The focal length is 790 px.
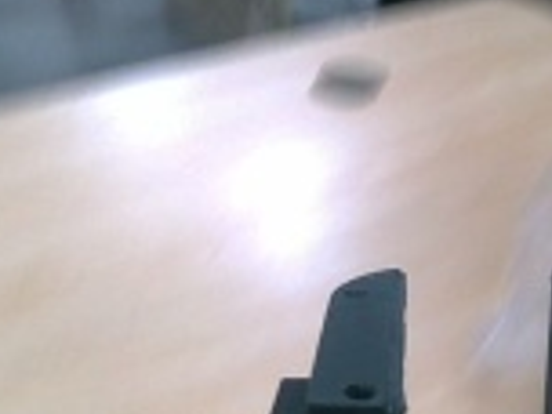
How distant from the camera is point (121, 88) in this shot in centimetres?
55.5

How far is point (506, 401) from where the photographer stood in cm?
31.8

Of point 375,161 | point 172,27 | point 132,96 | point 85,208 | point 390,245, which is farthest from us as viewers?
point 172,27

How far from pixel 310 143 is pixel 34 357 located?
218 millimetres

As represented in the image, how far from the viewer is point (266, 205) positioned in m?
0.441

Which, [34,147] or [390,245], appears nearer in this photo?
[390,245]

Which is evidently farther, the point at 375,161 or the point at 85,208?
the point at 375,161

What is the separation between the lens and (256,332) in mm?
357

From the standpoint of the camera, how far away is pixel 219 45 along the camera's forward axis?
6.664 ft

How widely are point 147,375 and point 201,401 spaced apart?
0.091 feet

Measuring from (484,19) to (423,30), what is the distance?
6.2cm

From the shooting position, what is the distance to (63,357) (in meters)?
0.347

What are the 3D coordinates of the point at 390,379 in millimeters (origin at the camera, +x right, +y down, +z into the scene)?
(11, 17, 77)

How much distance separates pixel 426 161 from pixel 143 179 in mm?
166

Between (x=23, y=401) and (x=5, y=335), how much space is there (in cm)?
4.2

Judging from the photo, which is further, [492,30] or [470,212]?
[492,30]

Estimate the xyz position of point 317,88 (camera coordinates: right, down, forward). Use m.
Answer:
(0.031, -0.080, 0.557)

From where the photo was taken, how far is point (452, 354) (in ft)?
1.122

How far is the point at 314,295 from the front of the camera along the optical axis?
377 millimetres

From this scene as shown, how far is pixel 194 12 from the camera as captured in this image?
209.6 cm

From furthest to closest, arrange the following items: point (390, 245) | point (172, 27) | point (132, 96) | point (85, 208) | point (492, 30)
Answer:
point (172, 27), point (492, 30), point (132, 96), point (85, 208), point (390, 245)

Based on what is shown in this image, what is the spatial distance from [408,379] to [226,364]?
0.257 feet

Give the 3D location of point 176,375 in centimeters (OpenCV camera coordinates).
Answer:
(-4.1, 7.1, 33.6)
